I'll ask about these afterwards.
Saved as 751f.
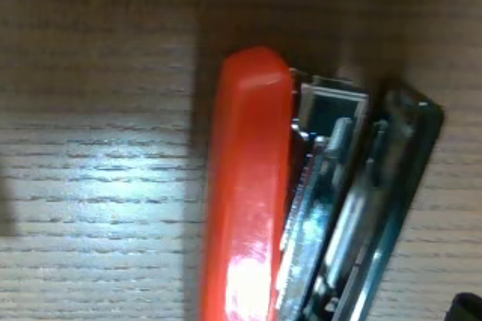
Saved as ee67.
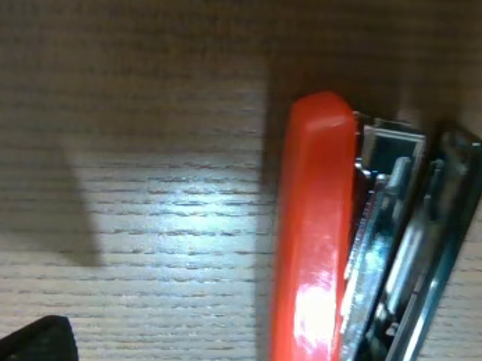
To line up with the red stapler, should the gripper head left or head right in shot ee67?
right
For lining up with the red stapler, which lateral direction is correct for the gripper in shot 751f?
right
